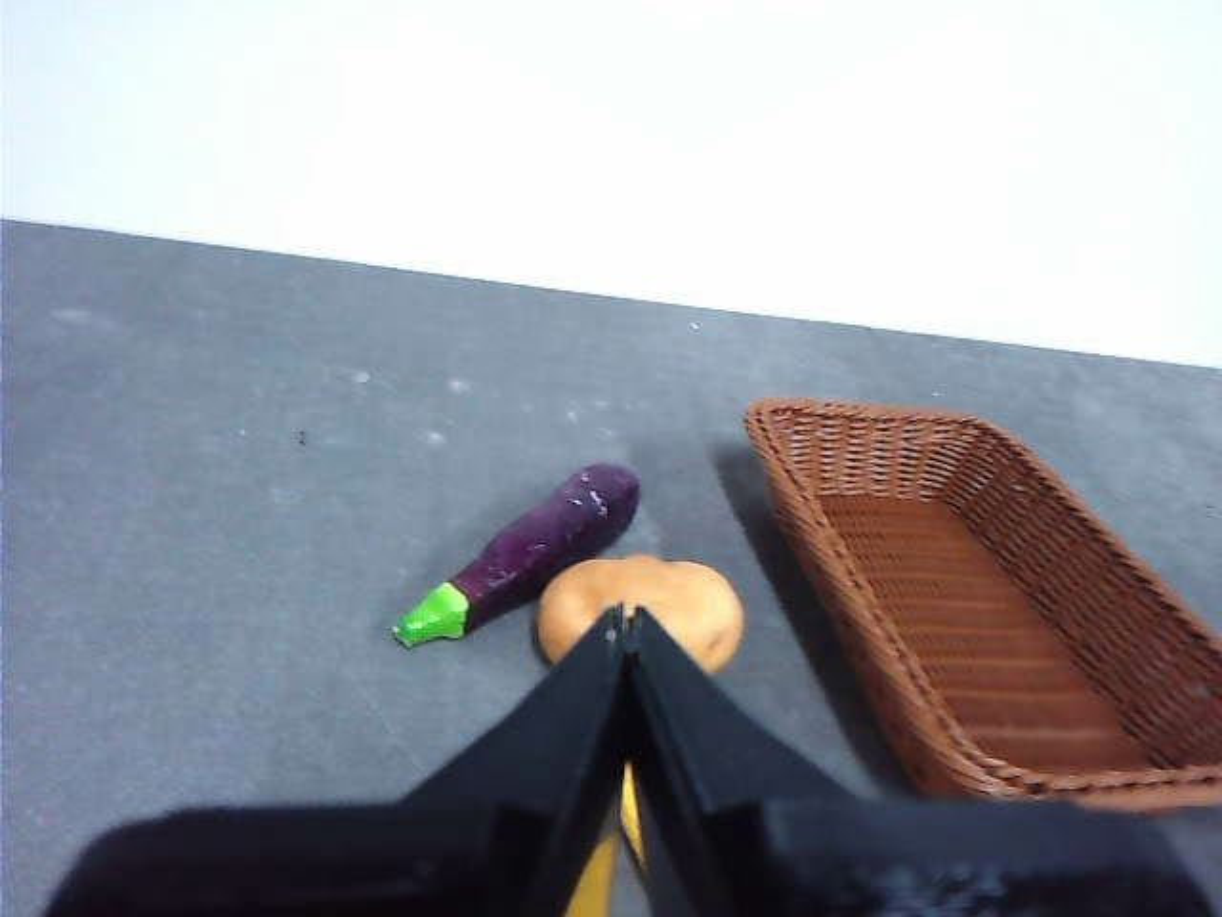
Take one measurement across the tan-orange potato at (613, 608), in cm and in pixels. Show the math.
Physical span ≈ 9.3 cm
Endpoints: (540, 603), (744, 618)
Span in pixels = √((744 - 540)² + (618 - 603)²) = 205 px
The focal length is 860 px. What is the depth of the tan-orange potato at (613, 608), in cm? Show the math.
Depth = focal length × physical span / span in pixels = 860 × 9.3 / 205 = 39.0 cm
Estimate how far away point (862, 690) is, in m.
0.445
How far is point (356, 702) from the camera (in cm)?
36.7
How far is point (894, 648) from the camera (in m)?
0.379
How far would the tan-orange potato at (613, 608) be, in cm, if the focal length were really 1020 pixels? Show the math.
Depth = focal length × physical span / span in pixels = 1020 × 9.3 / 205 = 46.3 cm
